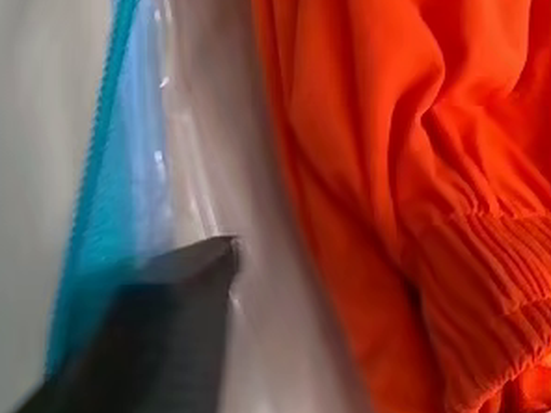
> Let me know the depth of the bright orange wrinkled cloth at [464, 177]. Round it.
11 centimetres
> Let me know the depth of pixel [462, 406]. Round it.
10 centimetres
> Let me know the depth of pixel [274, 23]. Round it.
12 centimetres
